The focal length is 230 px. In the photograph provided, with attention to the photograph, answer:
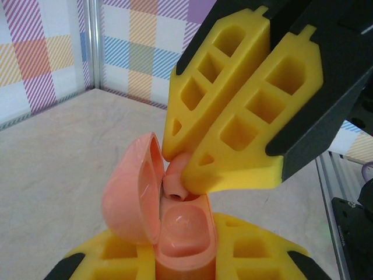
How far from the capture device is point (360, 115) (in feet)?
0.332

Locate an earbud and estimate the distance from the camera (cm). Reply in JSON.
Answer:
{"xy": [174, 182], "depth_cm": 8.9}

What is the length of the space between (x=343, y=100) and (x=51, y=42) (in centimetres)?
71.5

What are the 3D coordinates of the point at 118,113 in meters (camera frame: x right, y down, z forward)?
(-0.183, -0.077, 0.650)

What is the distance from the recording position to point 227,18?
0.278ft

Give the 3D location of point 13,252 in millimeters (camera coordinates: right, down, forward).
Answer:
(-226, 148, 302)

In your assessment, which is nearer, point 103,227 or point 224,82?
point 224,82

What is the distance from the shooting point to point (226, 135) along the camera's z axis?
8.1 cm

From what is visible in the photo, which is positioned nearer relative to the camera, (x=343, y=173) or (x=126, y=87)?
(x=343, y=173)

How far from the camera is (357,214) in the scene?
423 mm

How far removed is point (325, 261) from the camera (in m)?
0.360

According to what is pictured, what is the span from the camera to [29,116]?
0.602 metres

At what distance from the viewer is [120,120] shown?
0.618 metres

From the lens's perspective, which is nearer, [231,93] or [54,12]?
[231,93]

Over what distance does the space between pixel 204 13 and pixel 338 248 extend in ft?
1.961

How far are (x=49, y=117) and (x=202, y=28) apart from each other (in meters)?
0.604

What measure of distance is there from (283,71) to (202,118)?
3.1 centimetres

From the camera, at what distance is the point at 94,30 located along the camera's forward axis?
0.700 m
